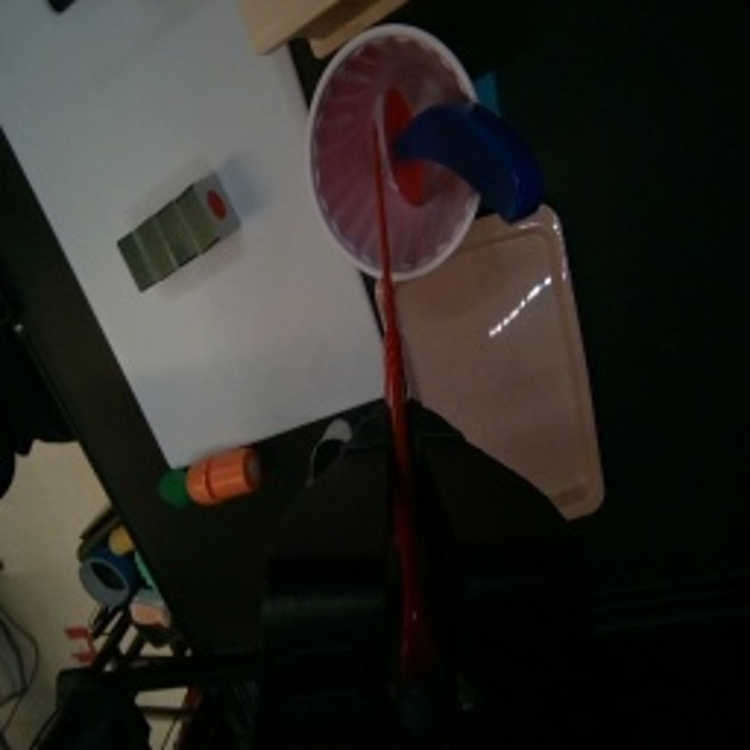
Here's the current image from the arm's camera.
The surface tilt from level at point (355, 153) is 74°.
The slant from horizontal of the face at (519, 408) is 0°.
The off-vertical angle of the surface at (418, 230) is 17°.
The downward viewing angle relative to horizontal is 60°.
